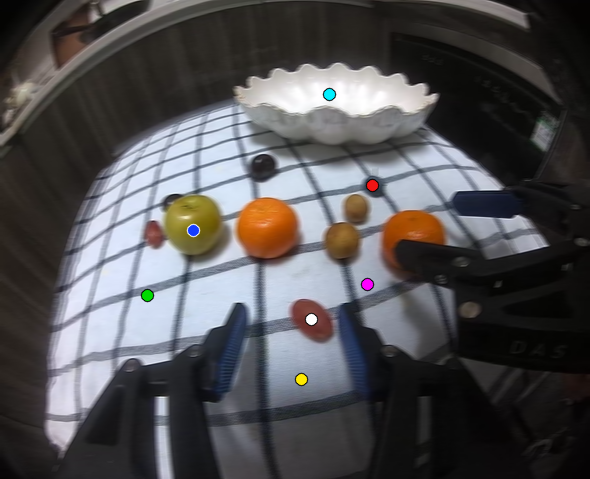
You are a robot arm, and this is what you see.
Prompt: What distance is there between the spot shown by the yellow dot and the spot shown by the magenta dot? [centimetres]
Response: around 7.6cm

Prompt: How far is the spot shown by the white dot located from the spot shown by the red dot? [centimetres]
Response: around 13.6cm

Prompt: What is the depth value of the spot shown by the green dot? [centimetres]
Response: around 15.8cm

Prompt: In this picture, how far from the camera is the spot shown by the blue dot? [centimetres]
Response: around 15.0cm

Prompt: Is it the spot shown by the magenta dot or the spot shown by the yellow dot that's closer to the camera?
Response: the spot shown by the yellow dot

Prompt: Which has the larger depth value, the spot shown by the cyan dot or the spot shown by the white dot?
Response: the spot shown by the cyan dot

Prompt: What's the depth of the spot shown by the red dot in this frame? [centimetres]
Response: around 19.2cm

